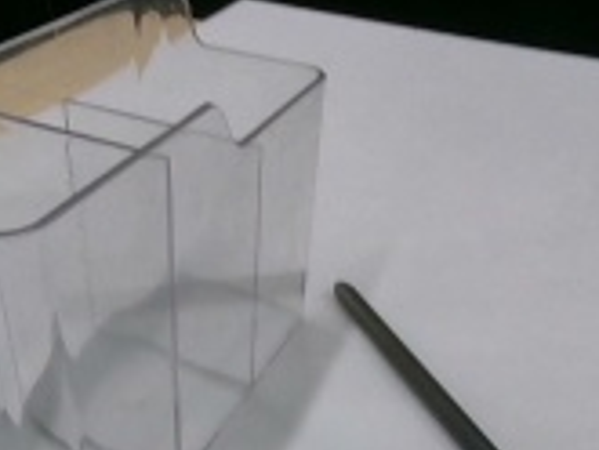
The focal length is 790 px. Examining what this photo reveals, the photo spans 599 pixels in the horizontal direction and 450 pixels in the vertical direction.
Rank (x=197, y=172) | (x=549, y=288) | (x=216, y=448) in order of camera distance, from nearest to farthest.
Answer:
(x=197, y=172), (x=216, y=448), (x=549, y=288)

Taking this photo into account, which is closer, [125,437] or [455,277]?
[125,437]

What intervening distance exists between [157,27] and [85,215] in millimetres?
116

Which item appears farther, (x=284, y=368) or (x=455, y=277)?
(x=455, y=277)

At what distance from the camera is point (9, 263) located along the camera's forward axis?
0.391 ft

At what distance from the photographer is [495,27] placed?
2.650ft

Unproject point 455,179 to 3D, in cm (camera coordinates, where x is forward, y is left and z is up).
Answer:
(35.5, -6.8, 1.9)

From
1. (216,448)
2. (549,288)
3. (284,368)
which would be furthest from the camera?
(549,288)

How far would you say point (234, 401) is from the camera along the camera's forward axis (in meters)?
0.219

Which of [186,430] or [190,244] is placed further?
[186,430]

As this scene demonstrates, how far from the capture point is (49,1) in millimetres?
1200

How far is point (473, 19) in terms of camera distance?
81.8 centimetres

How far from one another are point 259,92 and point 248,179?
5.2 cm

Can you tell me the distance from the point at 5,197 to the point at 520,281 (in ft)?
0.621

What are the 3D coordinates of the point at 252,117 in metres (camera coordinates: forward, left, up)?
(0.233, 0.014, 0.031)

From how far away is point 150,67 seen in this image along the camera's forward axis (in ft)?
0.762

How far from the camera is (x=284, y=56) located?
47.8 cm

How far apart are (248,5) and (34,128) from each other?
41.8cm

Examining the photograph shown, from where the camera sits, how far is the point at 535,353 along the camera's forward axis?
256 mm

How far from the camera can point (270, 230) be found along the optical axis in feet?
0.683

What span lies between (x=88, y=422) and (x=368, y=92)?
12.60 inches

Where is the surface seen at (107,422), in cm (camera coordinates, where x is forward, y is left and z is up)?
(15.2, 3.8, -3.9)

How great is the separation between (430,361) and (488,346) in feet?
0.071
